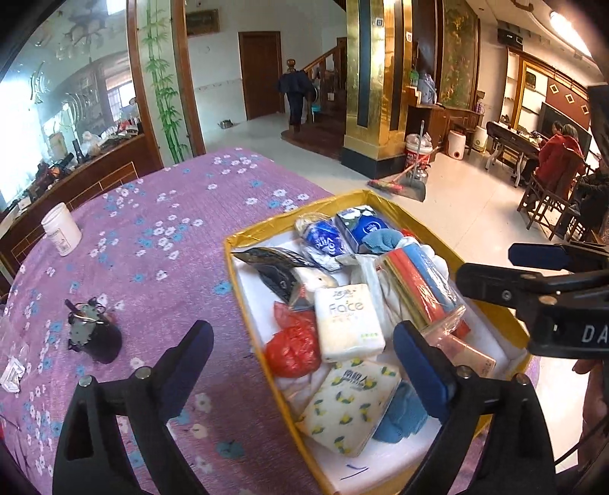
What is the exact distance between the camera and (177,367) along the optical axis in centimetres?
7.2

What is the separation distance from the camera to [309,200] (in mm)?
401

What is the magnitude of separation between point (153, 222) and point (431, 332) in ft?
1.613

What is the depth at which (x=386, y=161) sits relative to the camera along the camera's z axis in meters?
2.015

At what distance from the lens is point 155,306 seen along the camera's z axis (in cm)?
25.9

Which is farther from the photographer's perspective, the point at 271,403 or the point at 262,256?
the point at 262,256

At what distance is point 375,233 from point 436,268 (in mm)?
88

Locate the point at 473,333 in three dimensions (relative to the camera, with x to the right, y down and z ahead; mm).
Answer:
(187, 85, 197)

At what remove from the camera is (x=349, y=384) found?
0.491 ft

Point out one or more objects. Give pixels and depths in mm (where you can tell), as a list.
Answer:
- metal ring [93, 334]
- lemon-print pack [347, 406]: 136 mm
- white jar [61, 235]
- red bag [293, 349]: 181 mm
- yellow-rimmed box [244, 300]

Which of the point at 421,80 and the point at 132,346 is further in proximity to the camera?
the point at 421,80

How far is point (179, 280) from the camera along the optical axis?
0.953ft

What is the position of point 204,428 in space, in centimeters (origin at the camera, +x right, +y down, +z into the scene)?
(-9.2, 16.0, 15.8)

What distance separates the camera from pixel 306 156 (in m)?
2.513

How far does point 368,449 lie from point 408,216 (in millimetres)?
272

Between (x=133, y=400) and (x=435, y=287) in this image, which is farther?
(x=435, y=287)

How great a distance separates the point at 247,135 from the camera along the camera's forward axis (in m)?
3.361

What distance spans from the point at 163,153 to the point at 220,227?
44.08 inches
